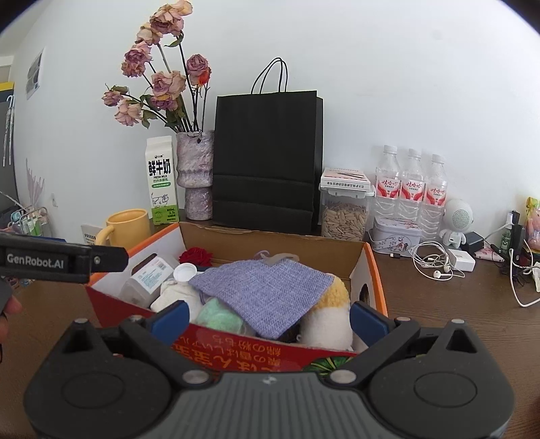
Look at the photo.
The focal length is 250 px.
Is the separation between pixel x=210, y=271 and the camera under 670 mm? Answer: Yes
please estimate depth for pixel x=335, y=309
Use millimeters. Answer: 245 mm
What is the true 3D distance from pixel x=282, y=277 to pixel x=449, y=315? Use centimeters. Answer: 27.0 cm
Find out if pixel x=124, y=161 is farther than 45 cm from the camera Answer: Yes
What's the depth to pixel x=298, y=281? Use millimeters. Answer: 253 mm
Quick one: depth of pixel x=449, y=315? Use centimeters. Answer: 29.8 cm
